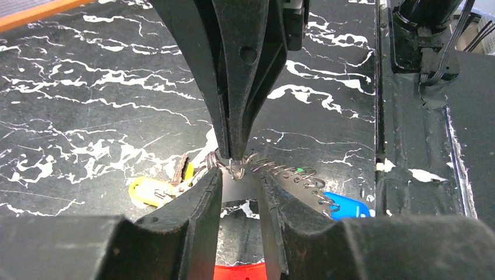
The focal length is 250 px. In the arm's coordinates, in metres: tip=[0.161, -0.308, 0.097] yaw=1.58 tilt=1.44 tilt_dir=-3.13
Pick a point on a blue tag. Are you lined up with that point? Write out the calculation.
Blue tag: pixel (353, 209)
Where the gripper would land, going straight down: (241, 194)
Gap right in the picture ≈ 0.088 m
Gap up in the picture ≈ -0.004 m
Picture right, in the arm's axes = (cos(yaw), sin(yaw)) = (cos(1.58), sin(1.58)) = (-0.009, 1.000)
Picture up, in the arm's axes = (-sin(yaw), cos(yaw)) = (-1.000, -0.009)
Move = gap right · picture right + gap up · picture up = 0.088 · (-0.009, 1.000) + (-0.004) · (-1.000, -0.009) = (0.003, 0.088) m
New position = tip + move = (0.161, -0.308) + (0.003, 0.088) = (0.164, -0.220) m
Length of the move = √(0.003² + 0.088²) = 0.088 m
Lined up (within 0.02 m)? 0.088 ≥ 0.02, so no
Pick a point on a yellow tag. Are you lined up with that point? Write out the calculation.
Yellow tag: pixel (148, 189)
Where the gripper would land, going straight down: (241, 194)
Gap right in the picture ≈ -0.083 m
Gap up in the picture ≈ 0.018 m
Picture right, in the arm's axes = (cos(yaw), sin(yaw)) = (cos(1.58), sin(1.58)) = (-0.009, 1.000)
Picture up, in the arm's axes = (-sin(yaw), cos(yaw)) = (-1.000, -0.009)
Move = gap right · picture right + gap up · picture up = -0.083 · (-0.009, 1.000) + 0.018 · (-1.000, -0.009) = (-0.017, -0.083) m
New position = tip + move = (0.161, -0.308) + (-0.017, -0.083) = (0.144, -0.391) m
Length of the move = √((-0.017)² + (-0.083)²) = 0.085 m
Lined up (within 0.02 m)? 0.085 ≥ 0.02, so no
